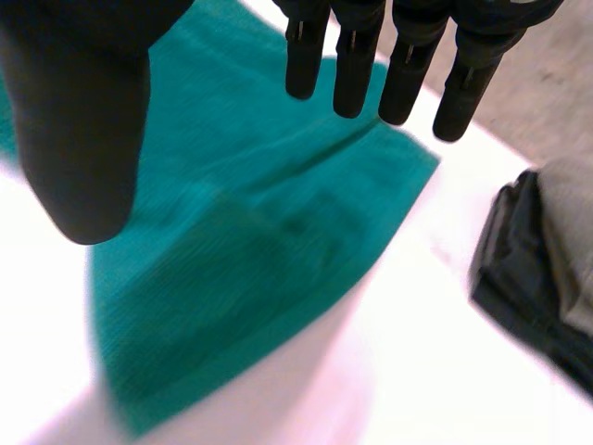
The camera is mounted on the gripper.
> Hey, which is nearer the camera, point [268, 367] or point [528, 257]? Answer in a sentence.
In this photo, of point [268, 367] and point [528, 257], the one closer to the camera is point [268, 367].
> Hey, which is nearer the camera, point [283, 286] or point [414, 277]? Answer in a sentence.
In this photo, of point [283, 286] and point [414, 277], the one closer to the camera is point [283, 286].
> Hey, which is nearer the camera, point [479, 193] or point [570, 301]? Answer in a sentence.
In this photo, of point [479, 193] and point [570, 301], the one closer to the camera is point [570, 301].
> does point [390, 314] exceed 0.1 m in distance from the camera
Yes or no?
yes
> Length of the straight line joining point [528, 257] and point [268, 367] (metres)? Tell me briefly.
From point [528, 257] to point [268, 367] it is 0.200 m.
